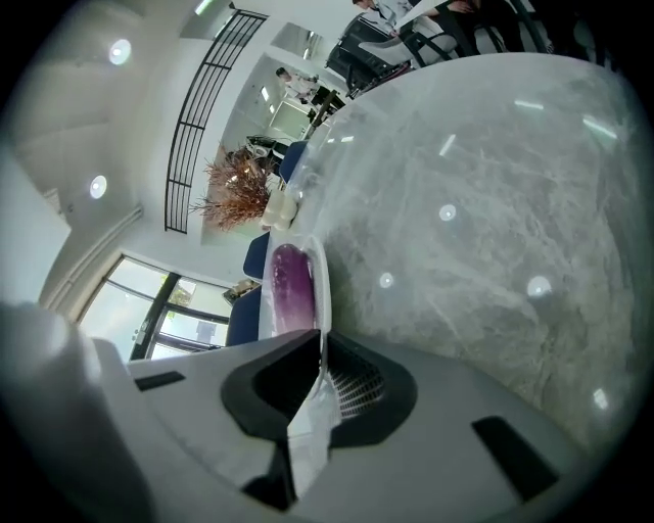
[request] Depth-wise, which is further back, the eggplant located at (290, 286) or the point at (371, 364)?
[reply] the eggplant located at (290, 286)
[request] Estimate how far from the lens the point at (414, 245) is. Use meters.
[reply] 0.093 meters
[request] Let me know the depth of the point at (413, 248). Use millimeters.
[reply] 93 millimeters
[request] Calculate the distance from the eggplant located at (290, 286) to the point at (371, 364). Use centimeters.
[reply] 9.7 centimeters
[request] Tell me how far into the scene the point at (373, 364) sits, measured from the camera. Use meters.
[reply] 0.063 meters
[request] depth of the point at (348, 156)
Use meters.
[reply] 0.222 meters
